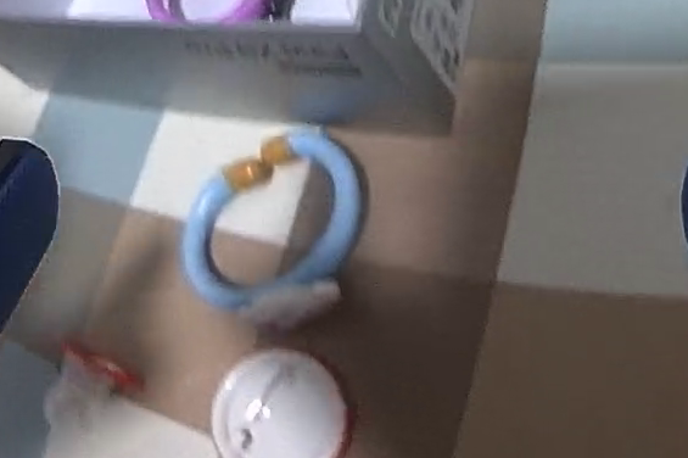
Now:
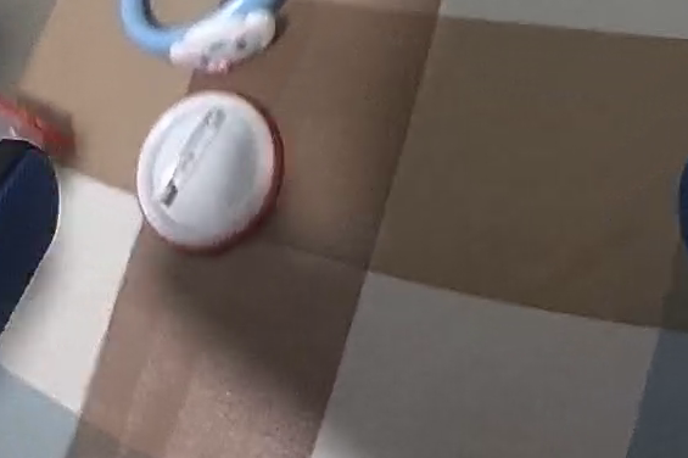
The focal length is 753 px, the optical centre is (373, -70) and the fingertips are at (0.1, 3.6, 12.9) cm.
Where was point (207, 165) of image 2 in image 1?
[281, 417]
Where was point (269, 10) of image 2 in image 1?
[333, 277]
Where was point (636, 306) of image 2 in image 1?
out of view
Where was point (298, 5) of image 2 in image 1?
[359, 267]
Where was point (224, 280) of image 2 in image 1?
out of view
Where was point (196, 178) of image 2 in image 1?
[271, 428]
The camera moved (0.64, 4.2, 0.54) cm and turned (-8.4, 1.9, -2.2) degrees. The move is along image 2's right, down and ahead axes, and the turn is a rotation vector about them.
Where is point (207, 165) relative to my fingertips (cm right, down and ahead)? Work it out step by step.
Match in image 1: (281, 417)
Lens distortion: too large to triangulate
Depth by eye ≈ 17.4 cm
Right of the camera ≈ -4.0 cm
Down from the camera ≈ 5.7 cm
From the fingertips = (right, down, depth) - fingertips = (-4.0, 5.7, 17.4) - (0.1, 3.6, 12.9) = (-4.1, 2.1, 4.5) cm
Is that point where the fingertips would close? no
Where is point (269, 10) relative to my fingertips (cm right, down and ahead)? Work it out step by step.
Match in image 1: (333, 277)
Lens distortion: too large to triangulate
Depth by eye ≈ 18.7 cm
Right of the camera = (x - centre x) · depth / focal length = (269 - 373) · 18.7 / 753 = -2.6 cm
Down from the camera = (y - centre y) · depth / focal length = (10 - (-70)) · 18.7 / 753 = 2.0 cm
From the fingertips = (right, down, depth) - fingertips = (-2.6, 2.0, 18.7) - (0.1, 3.6, 12.9) = (-2.7, -1.6, 5.8) cm
Is that point where the fingertips would close? no
